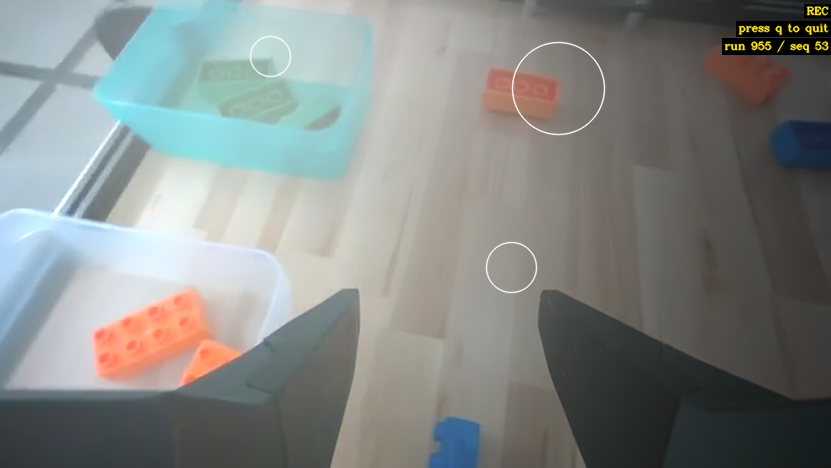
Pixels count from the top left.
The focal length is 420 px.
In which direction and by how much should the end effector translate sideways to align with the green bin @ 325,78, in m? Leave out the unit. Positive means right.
-0.099
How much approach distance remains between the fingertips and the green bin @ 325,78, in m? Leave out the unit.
0.323
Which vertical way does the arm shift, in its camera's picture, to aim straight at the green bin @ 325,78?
up
